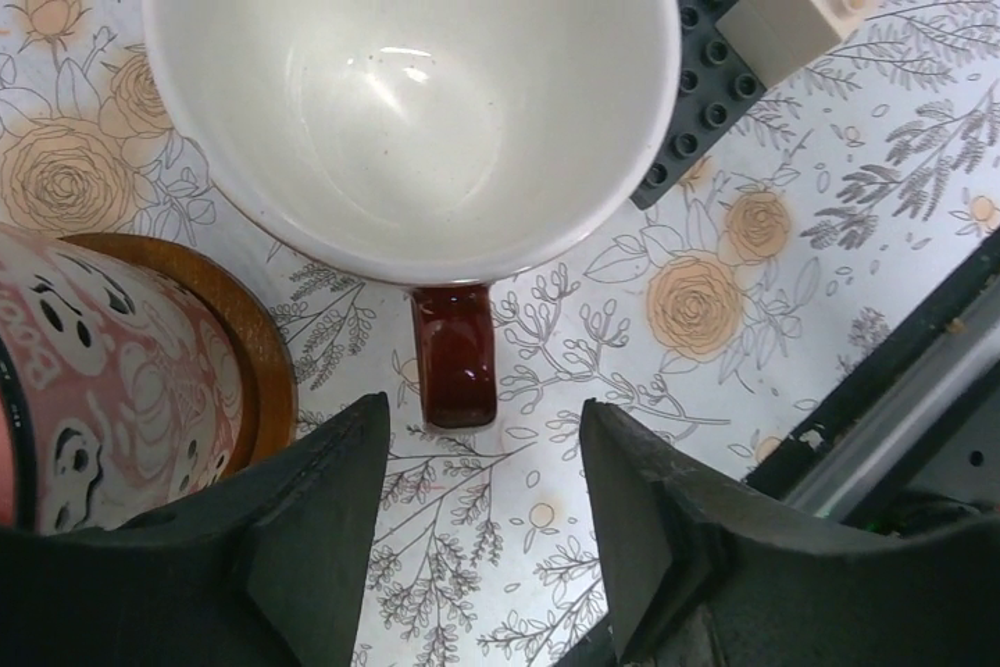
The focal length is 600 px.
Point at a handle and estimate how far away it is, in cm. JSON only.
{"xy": [453, 355], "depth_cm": 13.2}
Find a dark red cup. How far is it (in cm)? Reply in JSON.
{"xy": [417, 125], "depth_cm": 19.4}
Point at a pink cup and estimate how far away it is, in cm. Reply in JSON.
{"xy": [111, 377], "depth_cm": 10.0}
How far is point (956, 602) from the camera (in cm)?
3.6
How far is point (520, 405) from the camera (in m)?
0.215
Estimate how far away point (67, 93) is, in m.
0.191
